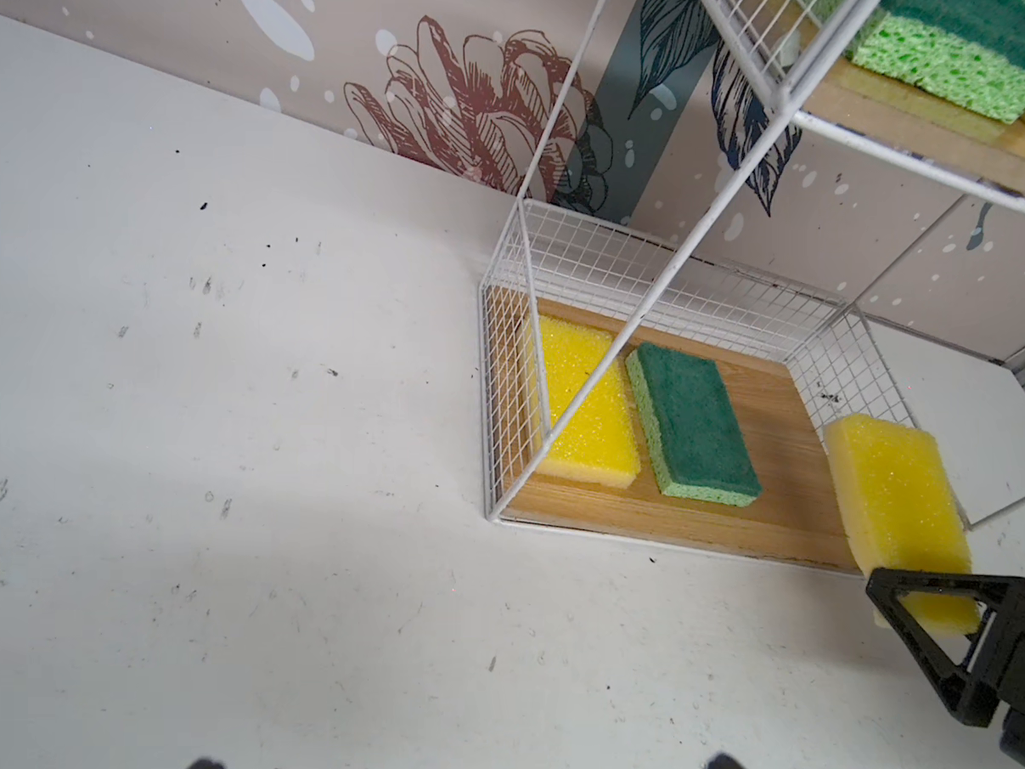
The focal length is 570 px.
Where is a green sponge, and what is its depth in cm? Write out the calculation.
Pixel: (692, 430)
Endpoints: (660, 347), (715, 501)
Size in the image = √((715 - 660)² + (501 - 347)²) = 164 px
True size ≈ 11.9 cm
Distance = focal length · true size / size in the image = 570 · 11.9 / 164 = 41.4 cm
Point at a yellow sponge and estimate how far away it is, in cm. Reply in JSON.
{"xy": [901, 522], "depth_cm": 32.2}
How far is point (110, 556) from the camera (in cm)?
27.1
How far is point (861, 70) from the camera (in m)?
0.18
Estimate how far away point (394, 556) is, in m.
0.32
